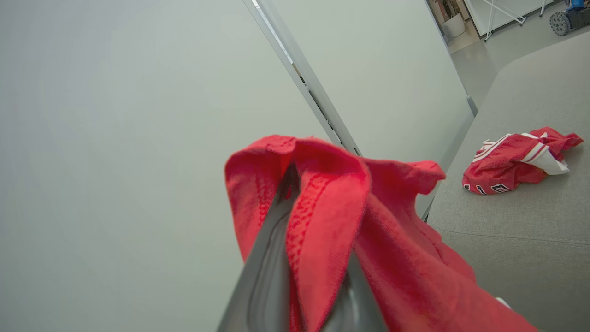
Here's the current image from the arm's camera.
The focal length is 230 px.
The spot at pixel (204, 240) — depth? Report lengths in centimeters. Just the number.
52.9
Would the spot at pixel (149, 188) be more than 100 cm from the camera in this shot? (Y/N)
N
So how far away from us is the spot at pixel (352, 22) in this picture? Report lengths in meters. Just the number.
0.814
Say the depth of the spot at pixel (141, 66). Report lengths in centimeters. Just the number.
47.9
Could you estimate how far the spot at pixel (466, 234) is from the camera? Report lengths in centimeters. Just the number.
46.1
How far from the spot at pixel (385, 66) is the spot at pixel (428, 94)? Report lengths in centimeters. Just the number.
29.9
